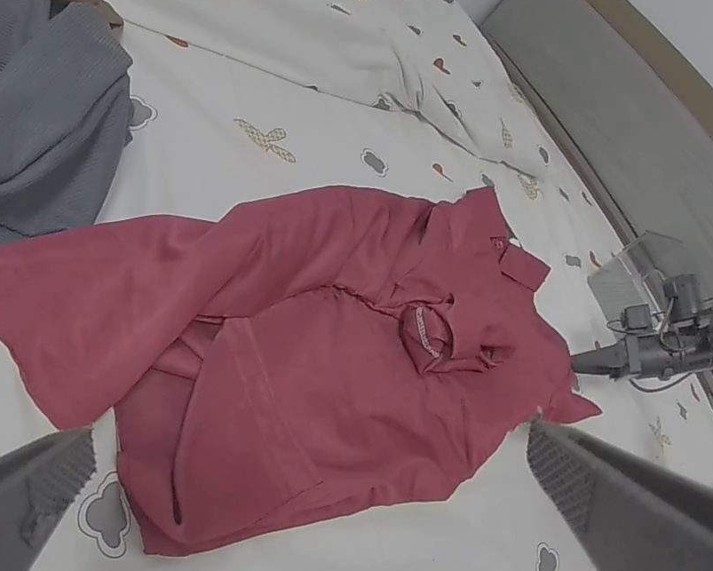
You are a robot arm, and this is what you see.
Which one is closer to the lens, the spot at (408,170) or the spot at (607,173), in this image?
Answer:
The spot at (408,170).
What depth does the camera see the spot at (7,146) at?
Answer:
8.7 inches.
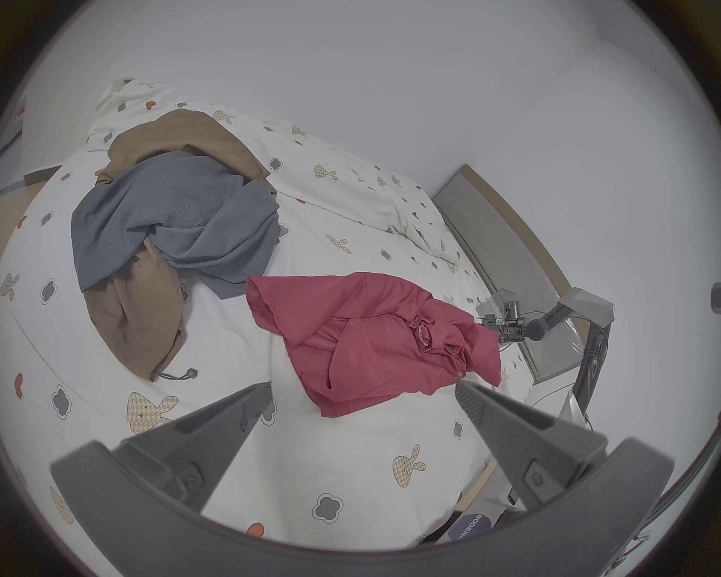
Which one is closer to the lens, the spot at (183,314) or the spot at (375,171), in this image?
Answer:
The spot at (183,314).
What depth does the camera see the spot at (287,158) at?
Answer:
20.6 inches.
